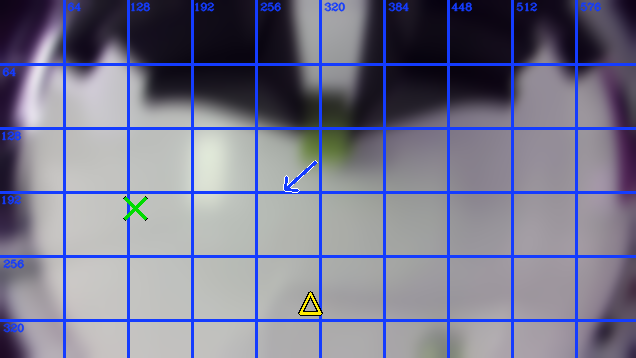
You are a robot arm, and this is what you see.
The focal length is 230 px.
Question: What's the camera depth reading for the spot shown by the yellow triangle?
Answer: ~14.6 centimetres

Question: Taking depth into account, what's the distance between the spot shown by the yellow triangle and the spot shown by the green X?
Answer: ~17.1 centimetres

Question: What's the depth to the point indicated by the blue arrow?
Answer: ~14.4 centimetres

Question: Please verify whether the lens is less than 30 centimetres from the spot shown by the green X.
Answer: yep

